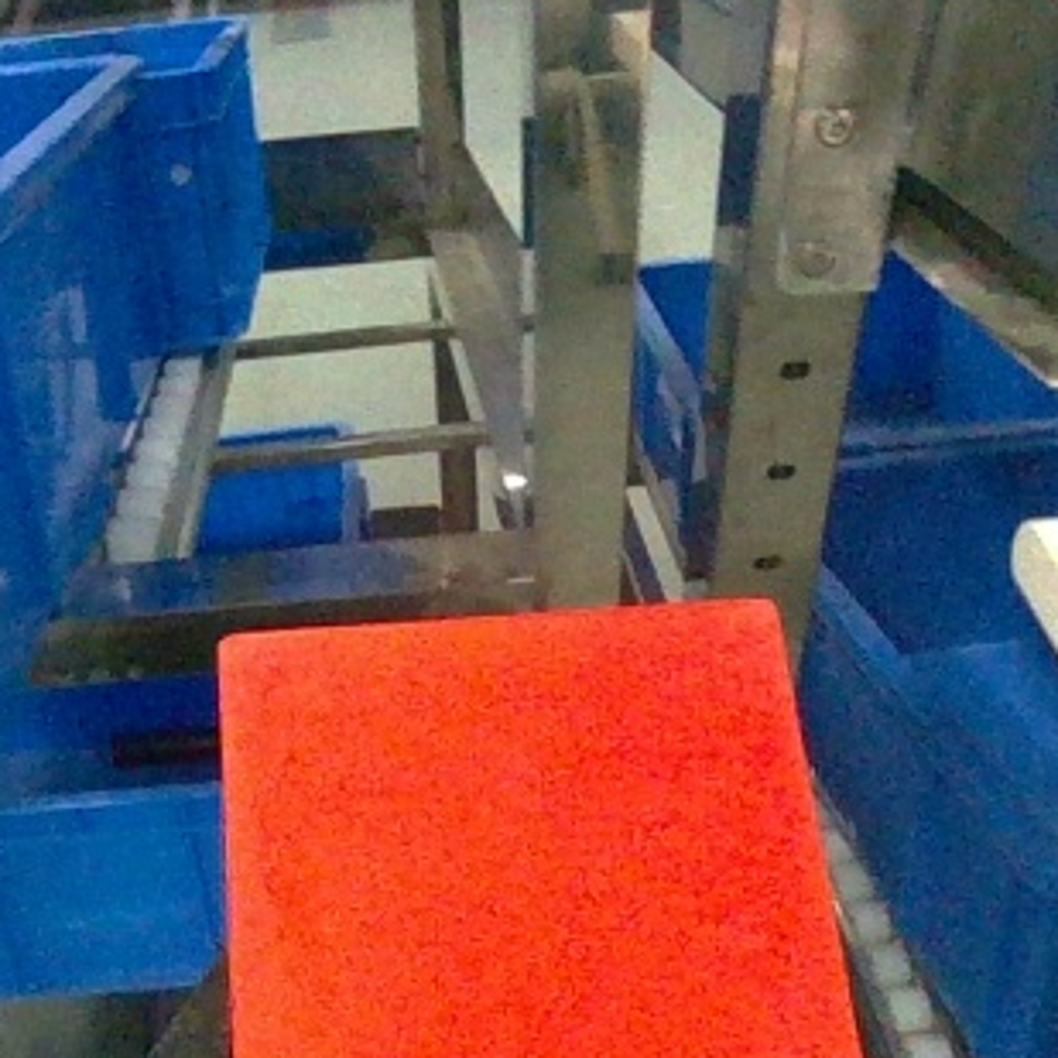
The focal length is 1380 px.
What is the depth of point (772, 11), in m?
0.47
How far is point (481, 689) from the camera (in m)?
0.08
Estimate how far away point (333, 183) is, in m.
1.10
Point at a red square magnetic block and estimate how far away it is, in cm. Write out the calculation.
Location: (539, 967)
Opposite edges: (232, 939), (829, 897)
Apparent size = √((829 - 232)² + (939 - 897)²) = 598 px
Actual size ≈ 3.2 cm
Depth = focal length × actual size / apparent size = 1380 × 3.2 / 598 = 7.4 cm
